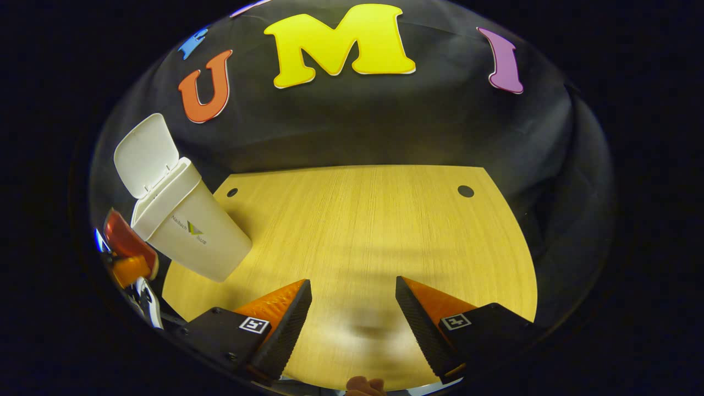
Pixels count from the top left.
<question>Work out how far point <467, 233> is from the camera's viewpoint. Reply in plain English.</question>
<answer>Point <467, 233> sits about 35.8 cm away.</answer>
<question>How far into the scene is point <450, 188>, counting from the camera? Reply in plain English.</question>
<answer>It's about 46.0 cm away.</answer>
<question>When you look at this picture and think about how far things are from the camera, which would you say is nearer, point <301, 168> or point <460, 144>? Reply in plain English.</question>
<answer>The nearer one is point <460, 144>.</answer>
